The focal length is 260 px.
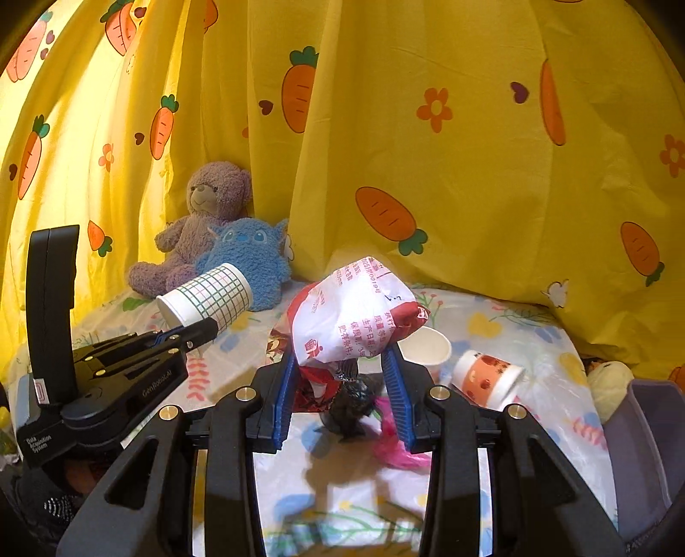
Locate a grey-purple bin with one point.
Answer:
(641, 454)

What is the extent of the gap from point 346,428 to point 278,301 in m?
0.29

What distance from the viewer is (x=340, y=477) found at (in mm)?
209

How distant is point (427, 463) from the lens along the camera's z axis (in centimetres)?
18.9

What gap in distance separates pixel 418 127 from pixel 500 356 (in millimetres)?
399

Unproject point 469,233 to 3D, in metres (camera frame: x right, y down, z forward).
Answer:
(0.215, -0.078, 0.399)

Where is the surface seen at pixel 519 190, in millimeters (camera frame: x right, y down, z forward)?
(252, -127, 296)

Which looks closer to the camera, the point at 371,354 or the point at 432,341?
the point at 371,354

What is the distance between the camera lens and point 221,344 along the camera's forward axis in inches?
15.48

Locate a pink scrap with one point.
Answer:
(396, 445)

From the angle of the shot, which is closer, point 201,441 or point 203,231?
point 201,441

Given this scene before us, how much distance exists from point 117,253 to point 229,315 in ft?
2.15

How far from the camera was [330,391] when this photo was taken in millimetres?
114

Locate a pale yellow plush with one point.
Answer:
(608, 385)

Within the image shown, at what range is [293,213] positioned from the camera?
0.46m

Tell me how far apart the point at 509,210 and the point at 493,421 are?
0.36 metres

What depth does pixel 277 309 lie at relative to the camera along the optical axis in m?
0.48

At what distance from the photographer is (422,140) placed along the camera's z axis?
39.8 centimetres

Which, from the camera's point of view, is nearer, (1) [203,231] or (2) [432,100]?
(2) [432,100]

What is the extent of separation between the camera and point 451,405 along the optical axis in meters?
0.07
